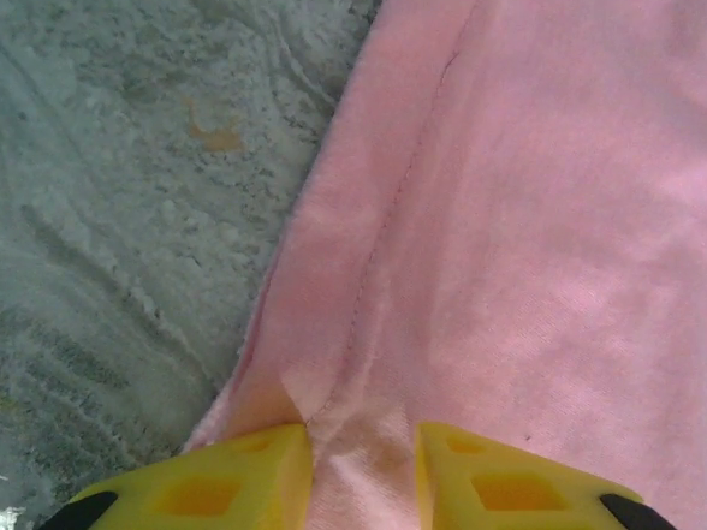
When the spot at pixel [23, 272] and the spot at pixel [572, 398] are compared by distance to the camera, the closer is the spot at pixel [23, 272].
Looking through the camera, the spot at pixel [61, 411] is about 7.8 centimeters away.
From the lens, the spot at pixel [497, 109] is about 9.9 centimeters away.
